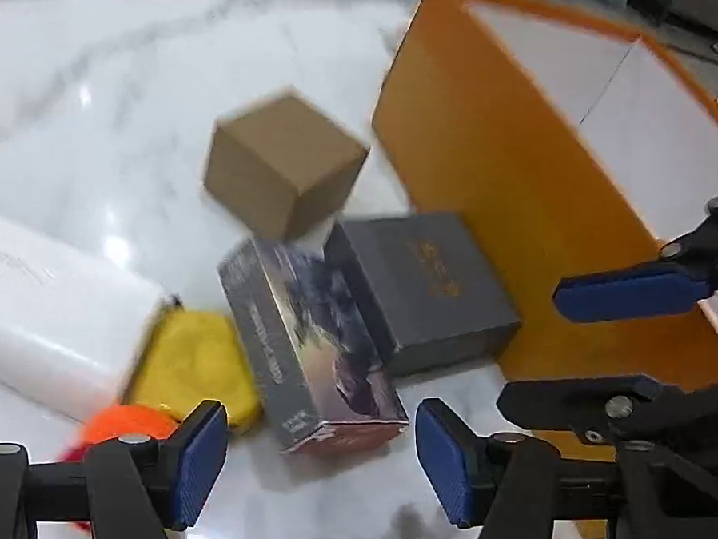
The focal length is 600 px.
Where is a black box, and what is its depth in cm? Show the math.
Pixel: (432, 301)
Endpoints: (384, 218), (462, 361)
Span in pixels = √((462 − 384)² + (361 − 218)²) = 163 px
Real span ≈ 7.4 cm
Depth = focal length × real span / span in pixels = 600 × 7.4 / 163 = 27.2 cm
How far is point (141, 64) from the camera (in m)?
0.352
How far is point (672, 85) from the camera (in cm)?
37.4
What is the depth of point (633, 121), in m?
0.413
